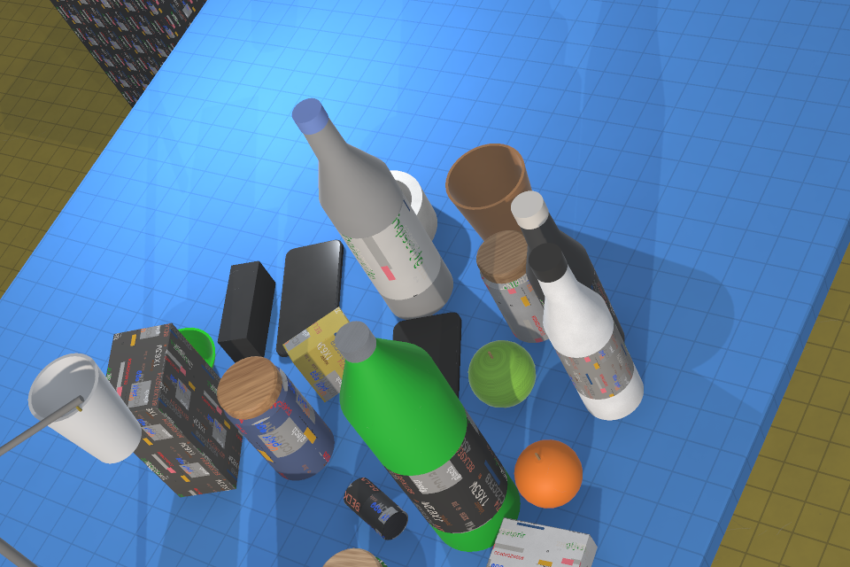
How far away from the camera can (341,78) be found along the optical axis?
1.861 m

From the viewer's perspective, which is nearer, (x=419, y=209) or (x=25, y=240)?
(x=419, y=209)

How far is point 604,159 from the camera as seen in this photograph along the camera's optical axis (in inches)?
64.37

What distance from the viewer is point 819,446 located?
7.660 ft

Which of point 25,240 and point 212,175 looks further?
point 25,240

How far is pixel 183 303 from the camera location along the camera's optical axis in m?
1.736

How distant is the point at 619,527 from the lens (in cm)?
137.7

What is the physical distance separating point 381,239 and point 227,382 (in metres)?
0.206

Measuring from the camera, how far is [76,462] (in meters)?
1.656

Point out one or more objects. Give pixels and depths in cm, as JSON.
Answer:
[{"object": "bottle", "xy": [424, 438], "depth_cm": 126.0}]

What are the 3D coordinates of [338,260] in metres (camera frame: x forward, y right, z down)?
(1.678, -0.096, -0.026)

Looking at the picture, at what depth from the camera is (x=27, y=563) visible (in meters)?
1.328

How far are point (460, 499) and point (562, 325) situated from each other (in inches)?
7.06

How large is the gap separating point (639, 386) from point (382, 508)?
272mm

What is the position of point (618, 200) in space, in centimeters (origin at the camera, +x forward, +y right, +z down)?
(159.5, 20.5, -8.8)

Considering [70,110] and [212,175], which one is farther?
[70,110]

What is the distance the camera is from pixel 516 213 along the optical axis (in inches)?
52.20

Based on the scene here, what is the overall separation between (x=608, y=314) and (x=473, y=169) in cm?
29.0
